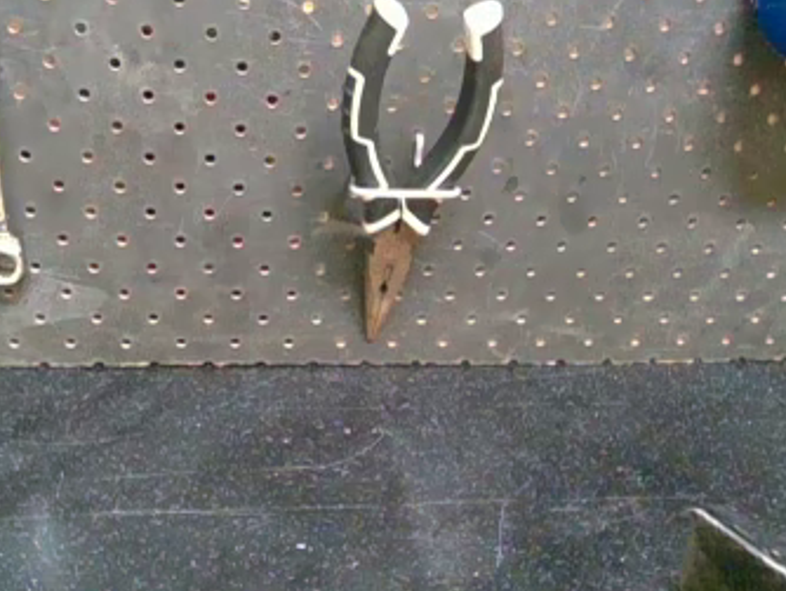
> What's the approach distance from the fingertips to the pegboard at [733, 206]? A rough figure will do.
29 cm
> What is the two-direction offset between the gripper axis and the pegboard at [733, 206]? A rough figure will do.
20 cm right / 6 cm down
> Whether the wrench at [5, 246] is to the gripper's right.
No
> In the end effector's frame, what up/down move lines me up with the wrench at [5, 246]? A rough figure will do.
6 cm down
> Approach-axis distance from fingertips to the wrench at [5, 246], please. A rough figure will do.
23 cm
